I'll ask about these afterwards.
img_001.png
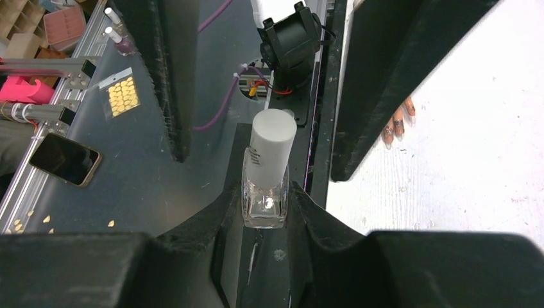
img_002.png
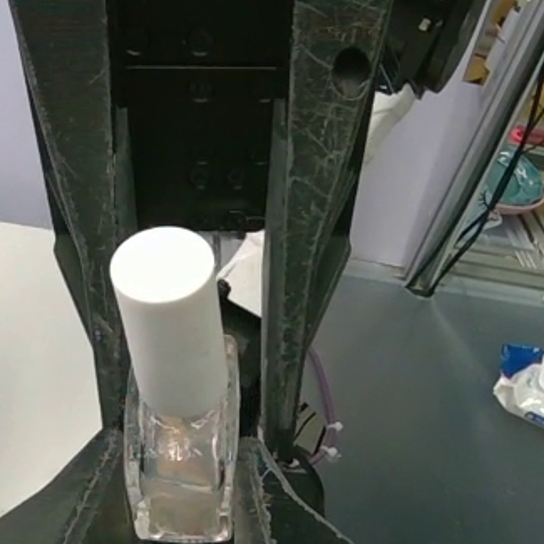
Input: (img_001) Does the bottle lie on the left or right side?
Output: Left
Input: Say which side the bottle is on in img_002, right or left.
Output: Left
